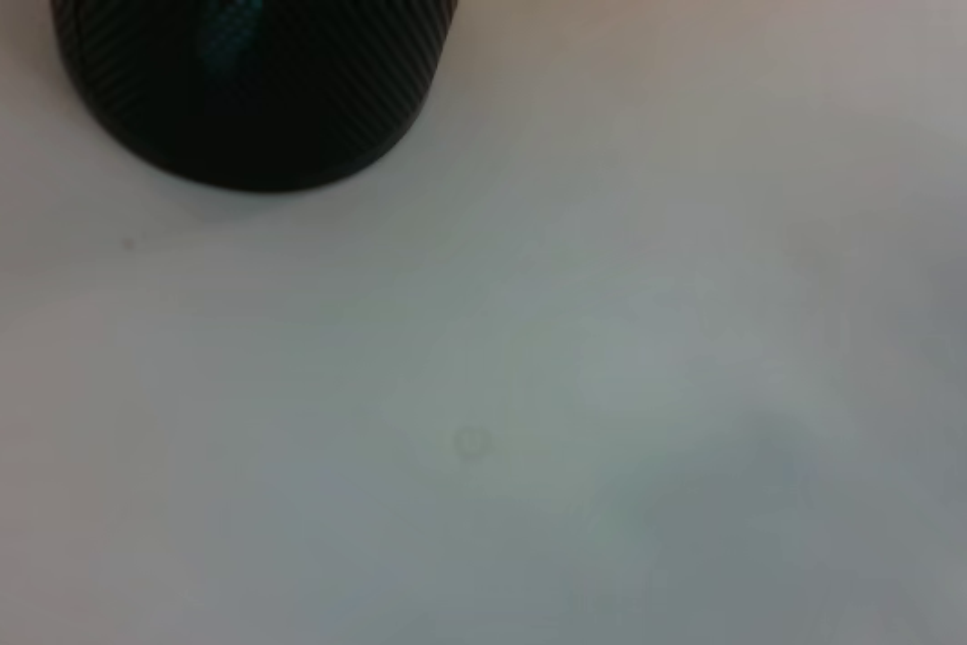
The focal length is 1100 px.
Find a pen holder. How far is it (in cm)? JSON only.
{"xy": [257, 82], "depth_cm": 19.1}
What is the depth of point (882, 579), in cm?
22.3
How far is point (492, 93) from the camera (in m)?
0.240
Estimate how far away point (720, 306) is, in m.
0.235
